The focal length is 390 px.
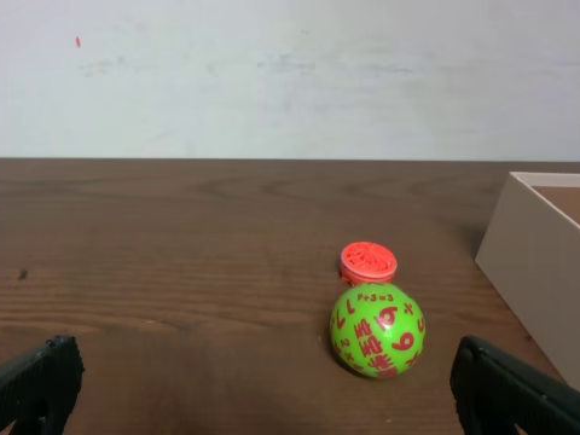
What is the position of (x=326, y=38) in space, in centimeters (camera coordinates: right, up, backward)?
(4.9, 24.3, -53.6)

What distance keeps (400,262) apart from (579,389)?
0.171m

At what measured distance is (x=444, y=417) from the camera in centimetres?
27.2

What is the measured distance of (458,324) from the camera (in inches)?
13.66

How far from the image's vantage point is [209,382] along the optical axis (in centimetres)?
27.8

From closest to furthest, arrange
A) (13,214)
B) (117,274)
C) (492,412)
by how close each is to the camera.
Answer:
1. (492,412)
2. (117,274)
3. (13,214)

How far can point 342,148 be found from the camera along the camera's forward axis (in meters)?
0.623

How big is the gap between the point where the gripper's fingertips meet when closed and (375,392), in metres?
0.221

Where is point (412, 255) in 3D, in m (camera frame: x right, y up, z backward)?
(0.129, -0.041, -0.428)

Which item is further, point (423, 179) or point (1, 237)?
point (423, 179)

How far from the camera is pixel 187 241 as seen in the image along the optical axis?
421 millimetres

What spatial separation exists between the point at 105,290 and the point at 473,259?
0.372 metres

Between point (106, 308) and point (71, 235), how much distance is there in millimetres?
134

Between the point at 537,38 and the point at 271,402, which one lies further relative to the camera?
the point at 537,38

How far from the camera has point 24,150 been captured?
22.39 inches

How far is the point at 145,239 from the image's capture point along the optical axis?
1.369 feet

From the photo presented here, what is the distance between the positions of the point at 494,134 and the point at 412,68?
0.182m

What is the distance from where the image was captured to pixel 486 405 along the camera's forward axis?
0.086 metres

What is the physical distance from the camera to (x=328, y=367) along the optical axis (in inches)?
11.71

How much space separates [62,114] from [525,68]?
0.675m

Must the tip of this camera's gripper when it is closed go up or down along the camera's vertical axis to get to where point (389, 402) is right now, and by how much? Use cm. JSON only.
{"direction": "down", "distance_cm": 9.5}

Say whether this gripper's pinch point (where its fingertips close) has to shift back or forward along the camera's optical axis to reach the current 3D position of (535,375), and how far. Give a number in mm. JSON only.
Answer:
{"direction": "back", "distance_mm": 20}

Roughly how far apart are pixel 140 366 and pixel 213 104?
394 millimetres

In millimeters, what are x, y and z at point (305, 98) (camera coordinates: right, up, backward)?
(21, 174, -576)

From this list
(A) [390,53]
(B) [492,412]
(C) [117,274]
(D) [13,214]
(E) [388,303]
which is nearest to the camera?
(B) [492,412]

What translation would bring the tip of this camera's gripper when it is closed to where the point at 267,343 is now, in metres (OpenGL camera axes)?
(-0.010, -0.067, -0.218)

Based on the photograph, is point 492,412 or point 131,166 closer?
point 492,412
